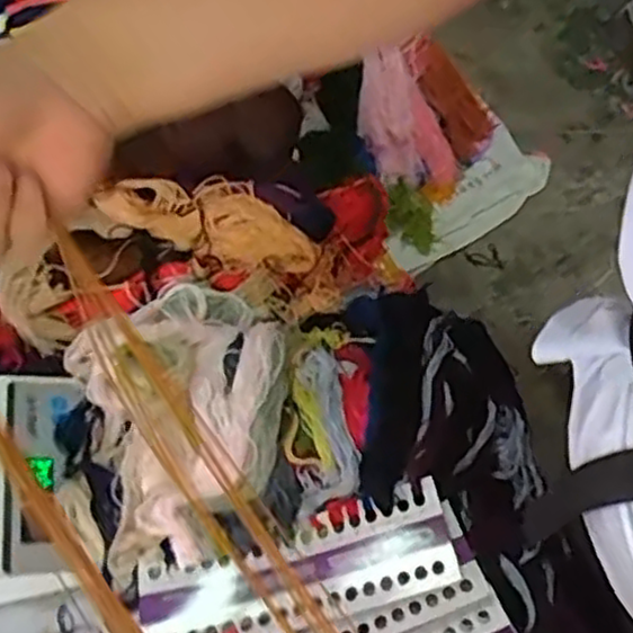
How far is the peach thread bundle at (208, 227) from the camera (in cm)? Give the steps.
Opposite edges: (103, 191), (313, 268)
Actual span ≈ 21.7 cm
Span in the image = √((313 − 103)² + (268 − 191)²) = 224 px
Focal length ≈ 810 px
Depth = focal length × actual span ÷ span in the image = 810 × 21.7 ÷ 224 = 78.5 cm
